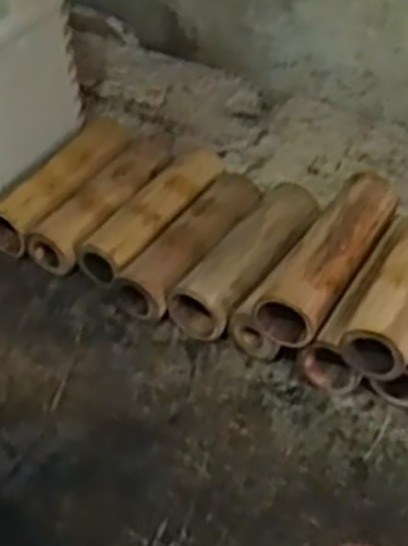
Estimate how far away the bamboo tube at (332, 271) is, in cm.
72.3
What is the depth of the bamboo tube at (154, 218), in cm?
84.0
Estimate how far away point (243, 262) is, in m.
0.764
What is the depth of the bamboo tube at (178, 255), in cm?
80.7
